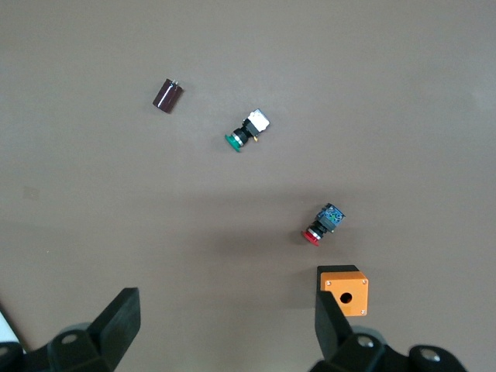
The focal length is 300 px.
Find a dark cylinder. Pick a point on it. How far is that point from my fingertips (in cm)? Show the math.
Where the fingertips would meet: at (230, 296), depth ≈ 16.4 cm
Dark cylinder: at (167, 95), depth ≈ 51.1 cm
Ahead = object depth − fingertip depth = 51.1 − 16.4 = 34.7 cm
Right of the fingertips ≈ -13.0 cm
Down from the fingertips ≈ -21.6 cm
Total distance = √(ahead² + right² + down²) = √(34.7² + (-13.0)² + (-21.6)²) = 42.9 cm
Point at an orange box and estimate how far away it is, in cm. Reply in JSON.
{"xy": [343, 291], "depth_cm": 53.1}
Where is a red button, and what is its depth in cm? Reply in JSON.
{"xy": [322, 225], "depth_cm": 55.2}
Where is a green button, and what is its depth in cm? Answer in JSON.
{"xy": [248, 131], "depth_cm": 52.2}
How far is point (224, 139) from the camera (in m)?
0.55
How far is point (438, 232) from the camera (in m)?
0.58
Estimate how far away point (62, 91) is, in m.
0.53
